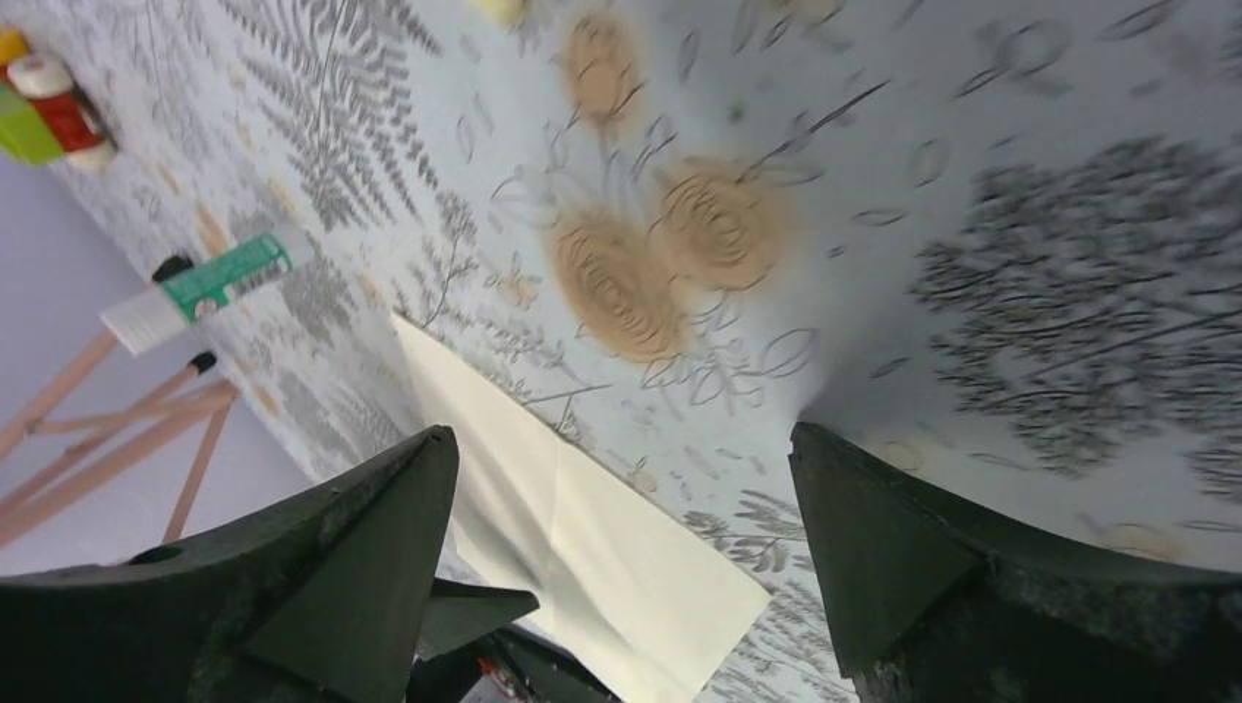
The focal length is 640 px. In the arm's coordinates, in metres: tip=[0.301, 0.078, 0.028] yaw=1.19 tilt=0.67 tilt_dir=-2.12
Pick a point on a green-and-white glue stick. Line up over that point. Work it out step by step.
Green-and-white glue stick: at (175, 303)
Spot straight below the gripper: (688, 371)
Error right in the image ≈ -0.205 m
Error up in the image ≈ -0.040 m, ignoring height (the point only appears above the landing spot because of the viewpoint)
Image right, in the arm's axes = (cos(yaw), sin(yaw)) = (cos(1.19), sin(1.19)) = (0.372, 0.928)
Image up, in the arm's axes = (-sin(yaw), cos(yaw)) = (-0.928, 0.372)
Move = error right × image right + error up × image up = -0.205 × (0.372, 0.928) + (-0.040) × (-0.928, 0.372) = (-0.039, -0.205) m
Goal = tip + move = (0.301, 0.078) + (-0.039, -0.205) = (0.262, -0.127) m
Length of the move = √((-0.039)² + (-0.205)²) = 0.209 m
Lined up to begin with (within 0.02 m)? 0.209 ≥ 0.02, so no
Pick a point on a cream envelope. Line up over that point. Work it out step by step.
Cream envelope: at (649, 604)
Spot straight below the gripper: (688, 371)
Error right in the image ≈ -0.013 m
Error up in the image ≈ -0.156 m
Image right, in the arm's axes = (cos(yaw), sin(yaw)) = (cos(1.19), sin(1.19)) = (0.372, 0.928)
Image up, in the arm's axes = (-sin(yaw), cos(yaw)) = (-0.928, 0.372)
Move = error right × image right + error up × image up = -0.013 × (0.372, 0.928) + (-0.156) × (-0.928, 0.372) = (0.140, -0.070) m
Goal = tip + move = (0.301, 0.078) + (0.140, -0.070) = (0.441, 0.008) m
Length of the move = √(0.140² + (-0.070)²) = 0.157 m
Lined up to begin with (within 0.02 m)? 0.157 ≥ 0.02, so no
